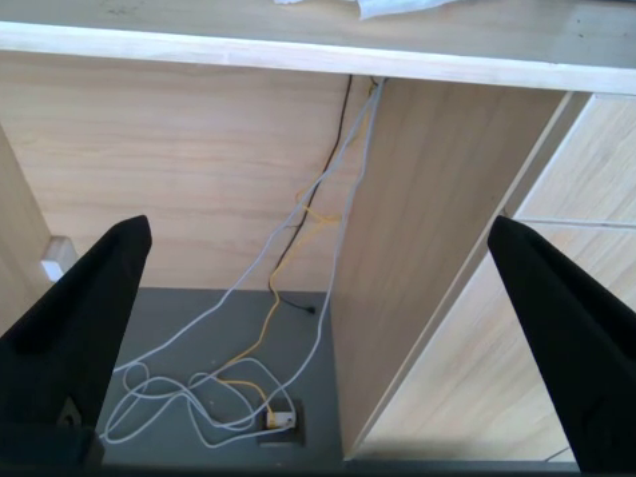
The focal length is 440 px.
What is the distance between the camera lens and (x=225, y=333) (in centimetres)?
119.7

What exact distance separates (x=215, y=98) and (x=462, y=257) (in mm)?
571

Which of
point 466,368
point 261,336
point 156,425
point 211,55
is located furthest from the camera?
point 261,336

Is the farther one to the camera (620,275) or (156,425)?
(156,425)

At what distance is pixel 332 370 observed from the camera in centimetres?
117.0

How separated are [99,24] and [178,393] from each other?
0.984 m

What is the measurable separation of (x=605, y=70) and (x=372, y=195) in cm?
58.1

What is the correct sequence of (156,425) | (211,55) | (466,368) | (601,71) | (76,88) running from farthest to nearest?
(156,425)
(76,88)
(466,368)
(601,71)
(211,55)

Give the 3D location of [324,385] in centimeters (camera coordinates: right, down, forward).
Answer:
(1.7, 37.6, 114.5)

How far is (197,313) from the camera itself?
4.020 feet

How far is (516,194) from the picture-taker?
41.7 centimetres

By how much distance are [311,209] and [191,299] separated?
1.502ft

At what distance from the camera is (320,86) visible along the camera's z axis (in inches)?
33.20

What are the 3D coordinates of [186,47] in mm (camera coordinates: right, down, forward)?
(-80, -116, 273)

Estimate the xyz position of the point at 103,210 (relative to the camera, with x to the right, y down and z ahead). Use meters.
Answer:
(-0.505, -0.065, 1.044)

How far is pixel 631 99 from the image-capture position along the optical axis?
0.332 m

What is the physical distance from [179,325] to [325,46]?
1.053 metres

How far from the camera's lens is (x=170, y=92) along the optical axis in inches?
33.14

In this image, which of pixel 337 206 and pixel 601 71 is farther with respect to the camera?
pixel 337 206

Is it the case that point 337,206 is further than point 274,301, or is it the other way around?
point 274,301

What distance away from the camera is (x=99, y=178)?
3.200ft

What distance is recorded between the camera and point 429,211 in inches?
23.83

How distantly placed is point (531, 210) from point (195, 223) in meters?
0.834
